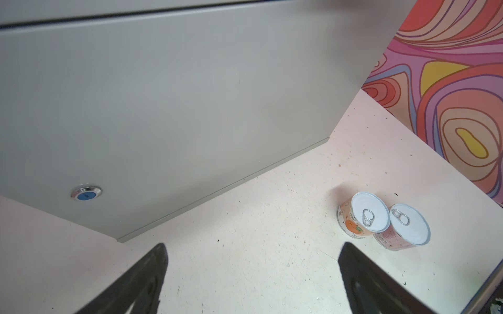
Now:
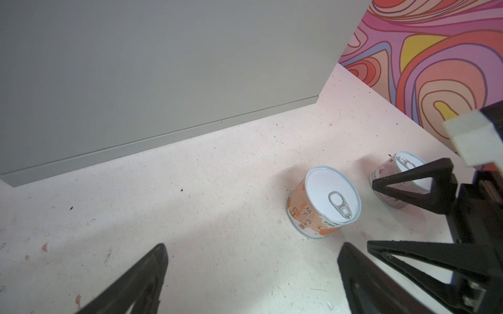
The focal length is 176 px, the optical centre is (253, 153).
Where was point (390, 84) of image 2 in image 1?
[410, 106]
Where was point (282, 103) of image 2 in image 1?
[294, 153]
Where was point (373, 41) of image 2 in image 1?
[392, 63]
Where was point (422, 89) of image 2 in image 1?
[443, 115]
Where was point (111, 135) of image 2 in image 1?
[172, 207]
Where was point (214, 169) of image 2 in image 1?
[239, 221]
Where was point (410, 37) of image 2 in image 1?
[431, 63]
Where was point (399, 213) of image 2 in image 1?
[394, 255]
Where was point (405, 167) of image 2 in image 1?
[399, 221]
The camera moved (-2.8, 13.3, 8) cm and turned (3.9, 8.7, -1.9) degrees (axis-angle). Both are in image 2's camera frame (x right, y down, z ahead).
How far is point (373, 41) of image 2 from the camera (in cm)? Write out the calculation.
Same point in image 1: (392, 63)
Lens distortion: small, but non-square pixels can throw off triangulation
Estimated depth: about 62.1 cm
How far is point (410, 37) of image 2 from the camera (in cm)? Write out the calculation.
Same point in image 1: (431, 63)
Lens distortion: small, but non-square pixels can throw off triangulation
Estimated depth: about 53.6 cm
